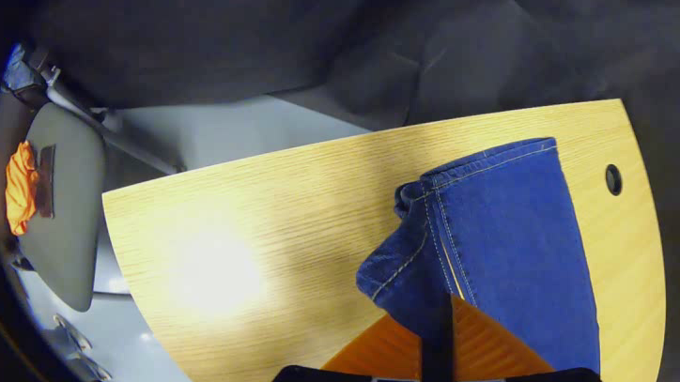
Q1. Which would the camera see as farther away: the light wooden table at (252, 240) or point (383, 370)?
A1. The light wooden table at (252, 240) sits farther back.

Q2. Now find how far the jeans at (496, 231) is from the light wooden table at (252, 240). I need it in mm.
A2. roughly 257 millimeters

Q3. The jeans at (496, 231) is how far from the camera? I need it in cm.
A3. Roughly 29.8 centimeters from the viewpoint.

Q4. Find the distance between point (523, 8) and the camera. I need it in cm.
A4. Maybe 42.9 centimeters.

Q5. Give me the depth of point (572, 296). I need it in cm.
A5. 30.1 centimeters or so.

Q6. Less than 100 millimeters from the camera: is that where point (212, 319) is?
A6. nope

